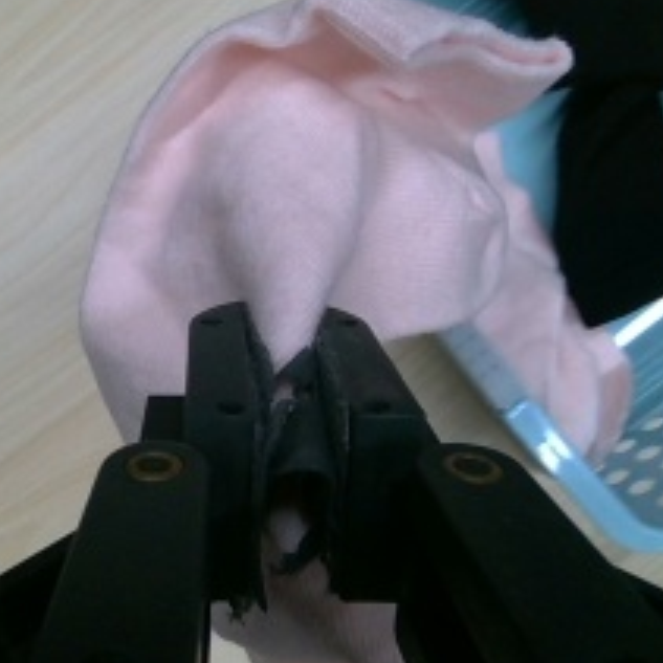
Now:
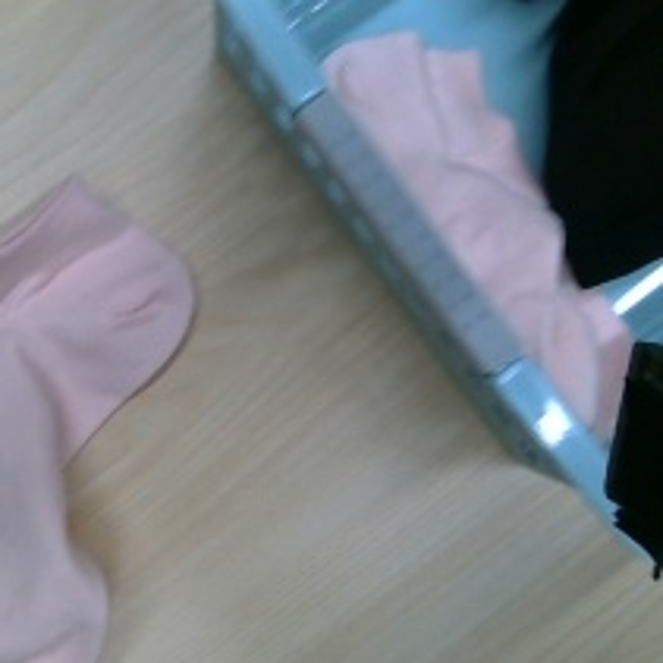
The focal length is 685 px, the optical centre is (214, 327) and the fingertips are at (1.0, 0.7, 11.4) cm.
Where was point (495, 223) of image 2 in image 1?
[510, 280]
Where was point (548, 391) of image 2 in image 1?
[547, 423]
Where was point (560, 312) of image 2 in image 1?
[566, 350]
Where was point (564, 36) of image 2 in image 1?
[569, 119]
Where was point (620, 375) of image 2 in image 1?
[620, 399]
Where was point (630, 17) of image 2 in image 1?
[623, 105]
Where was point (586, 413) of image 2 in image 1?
[586, 434]
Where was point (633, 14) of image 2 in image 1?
[626, 102]
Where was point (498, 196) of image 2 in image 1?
[513, 258]
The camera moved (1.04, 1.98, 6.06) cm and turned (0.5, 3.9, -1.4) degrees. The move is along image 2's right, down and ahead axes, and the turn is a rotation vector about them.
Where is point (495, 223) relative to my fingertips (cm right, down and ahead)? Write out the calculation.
In image 1: (510, 280)
Lens distortion: small
Corrected for the turn = (510, 280) rotated by (-0.5, -3.9, 1.4) degrees = (457, 294)
Shift in y = 294 - 223 = 71 px
Pixels from centre = 294 - 327 = -33 px
Depth = (focal length · move down - pixels from centre · move ahead) / shift = (685 · 1.98 - (-33) · 6.06) / 71 = (1356.3 - (-199.98)) / 71 = 1556.28 / 71 = 21.9 cm
Right of the camera = (x - centre x) · depth / focal length = (495 - 214) · 21.9 / 685 = 9.0 cm
Down from the camera = (y - centre y) · depth / focal length = (223 - 327) · 21.9 / 685 = -3.3 cm
From the fingertips = (right, down, depth) - fingertips = (9.0, -3.3, 21.9) - (1.0, 0.7, 11.4) = (8.0, -4.0, 10.5) cm
Is that point where the fingertips would close? no
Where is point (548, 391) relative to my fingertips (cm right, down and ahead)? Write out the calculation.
In image 1: (547, 423)
Lens distortion: small
Corrected for the turn = (547, 423) rotated by (-0.5, -3.9, 1.4) degrees = (489, 433)
Shift in x = 489 - 548 = -59 px
Pixels from centre = 489 - 214 = 275 px
Depth = (focal length · move right - pixels from centre · move ahead) / shift = (685 · 1.04 - 275 · 6.06) / (-59) = (712.4 - 1666.5) / (-59) = -954.1 / (-59) = 16.2 cm
Right of the camera = (x - centre x) · depth / focal length = (548 - 214) · 16.2 / 685 = 7.9 cm
Down from the camera = (y - centre y) · depth / focal length = (391 - 327) · 16.2 / 685 = 1.5 cm
From the fingertips = (right, down, depth) - fingertips = (7.9, 1.5, 16.2) - (1.0, 0.7, 11.4) = (6.9, 0.8, 4.8) cm
Is that point where the fingertips would close? no
